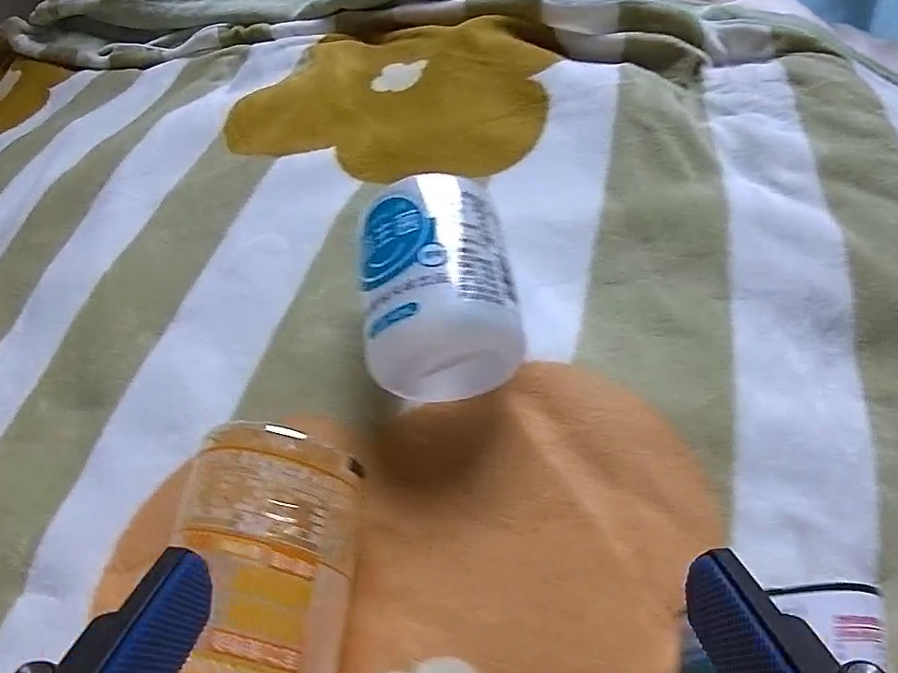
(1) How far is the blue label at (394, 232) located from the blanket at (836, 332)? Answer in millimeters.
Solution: 208 mm.
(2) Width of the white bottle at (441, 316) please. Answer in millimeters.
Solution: 56 mm.
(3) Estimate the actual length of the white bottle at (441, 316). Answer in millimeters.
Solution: 92 mm.
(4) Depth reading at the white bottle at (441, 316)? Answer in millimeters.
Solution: 193 mm.
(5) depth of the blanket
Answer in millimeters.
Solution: 223 mm.
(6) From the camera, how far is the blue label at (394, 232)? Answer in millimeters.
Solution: 211 mm.
